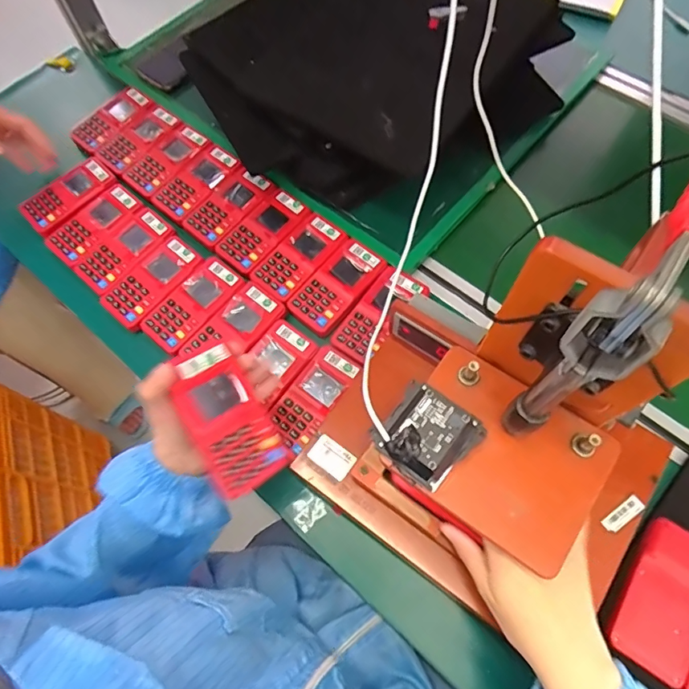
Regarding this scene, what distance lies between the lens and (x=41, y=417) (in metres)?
0.668

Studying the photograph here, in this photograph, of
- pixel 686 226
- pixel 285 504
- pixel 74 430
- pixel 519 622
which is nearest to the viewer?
pixel 686 226

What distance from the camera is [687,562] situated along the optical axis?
416 millimetres

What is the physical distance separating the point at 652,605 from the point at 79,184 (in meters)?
0.789

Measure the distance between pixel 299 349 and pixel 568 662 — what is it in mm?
353

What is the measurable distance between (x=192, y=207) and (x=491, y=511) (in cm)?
50.3

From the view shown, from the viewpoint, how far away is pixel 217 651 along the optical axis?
28.0 cm

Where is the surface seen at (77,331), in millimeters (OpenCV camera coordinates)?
(-574, -28, 1014)

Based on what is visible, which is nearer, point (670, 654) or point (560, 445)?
point (560, 445)

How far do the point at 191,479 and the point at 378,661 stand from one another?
296mm

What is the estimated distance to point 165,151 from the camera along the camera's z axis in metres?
0.637

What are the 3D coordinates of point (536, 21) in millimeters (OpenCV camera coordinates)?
(228, -385, 562)

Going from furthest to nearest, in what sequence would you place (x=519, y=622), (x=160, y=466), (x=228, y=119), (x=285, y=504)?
1. (x=228, y=119)
2. (x=285, y=504)
3. (x=160, y=466)
4. (x=519, y=622)

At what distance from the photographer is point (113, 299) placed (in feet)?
1.817

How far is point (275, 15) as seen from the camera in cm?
56.1

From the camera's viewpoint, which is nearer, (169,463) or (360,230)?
(169,463)

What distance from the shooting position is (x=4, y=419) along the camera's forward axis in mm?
621

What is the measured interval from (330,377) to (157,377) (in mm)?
200

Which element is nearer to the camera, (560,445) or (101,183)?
(560,445)

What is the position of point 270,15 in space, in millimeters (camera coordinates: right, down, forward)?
(-88, -391, 562)

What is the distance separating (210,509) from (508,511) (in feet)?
0.857

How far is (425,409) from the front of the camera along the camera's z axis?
319mm

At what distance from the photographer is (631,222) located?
0.674 meters
